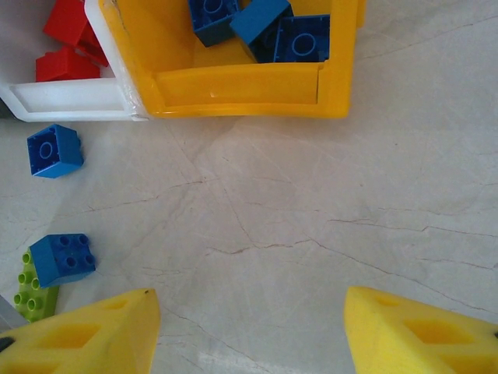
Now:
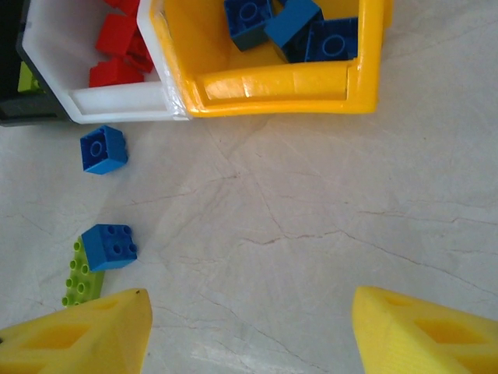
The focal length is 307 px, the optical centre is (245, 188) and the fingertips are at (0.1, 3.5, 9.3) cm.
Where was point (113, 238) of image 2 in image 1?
[67, 250]
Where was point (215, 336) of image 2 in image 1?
[181, 352]
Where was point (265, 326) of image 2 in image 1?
[234, 340]
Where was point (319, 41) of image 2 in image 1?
[288, 39]
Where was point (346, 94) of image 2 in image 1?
[317, 98]
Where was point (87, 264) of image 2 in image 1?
[37, 278]
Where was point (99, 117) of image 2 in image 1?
[48, 115]
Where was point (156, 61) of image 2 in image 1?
[108, 56]
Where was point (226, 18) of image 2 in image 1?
[189, 9]
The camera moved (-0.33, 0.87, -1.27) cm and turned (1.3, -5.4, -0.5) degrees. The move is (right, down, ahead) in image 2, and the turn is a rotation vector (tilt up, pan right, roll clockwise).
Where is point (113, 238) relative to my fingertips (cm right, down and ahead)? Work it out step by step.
Match in image 1: (67, 250)
Lens distortion: small
Without the rotation = (67, 250) rotated by (-1.3, 5.4, 0.5) degrees = (103, 253)
Disparity in y = 253 − 238 = 15 px
Pixels from centre = 253 − 188 = 65 px
Depth = (focal length × move down − pixels from centre × move ahead) ÷ disparity = (307 × 0.87 − 65 × (-1.27)) ÷ 15 = (267.09 − (-82.55)) ÷ 15 = 349.64 ÷ 15 = 23.3 cm
Right of the camera = (x − centre x) × depth ÷ focal length = (113 − 245) × 23.3 ÷ 307 = -10.0 cm
Down from the camera = (y − centre y) × depth ÷ focal length = (238 − 188) × 23.3 ÷ 307 = 3.8 cm
From the fingertips = (right, down, depth) − fingertips = (-10.0, 3.8, 23.3) − (0.1, 3.5, 9.3) = (-10.1, 0.3, 14.0) cm
Between the fingers? no
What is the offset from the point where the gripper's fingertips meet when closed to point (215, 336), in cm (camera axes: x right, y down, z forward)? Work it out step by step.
Match in image 1: (181, 352)
Lens distortion: small
Without the rotation = (181, 352) rotated by (-1.3, 5.4, 0.5) degrees = (209, 358)
Disparity in y = 358 − 336 = 22 px
Pixels from centre = 358 − 188 = 170 px
Depth = (focal length × move down − pixels from centre × move ahead) ÷ disparity = (307 × 0.87 − 170 × (-1.27)) ÷ 22 = (267.09 − (-215.9)) ÷ 22 = 482.99 ÷ 22 = 22.0 cm
Right of the camera = (x − centre x) × depth ÷ focal length = (215 − 245) × 22.0 ÷ 307 = -2.1 cm
Down from the camera = (y − centre y) × depth ÷ focal length = (336 − 188) × 22.0 ÷ 307 = 10.6 cm
From the fingertips = (right, down, depth) − fingertips = (-2.1, 10.6, 22.0) − (0.1, 3.5, 9.3) = (-2.2, 7.1, 12.7) cm
Between the fingers? no
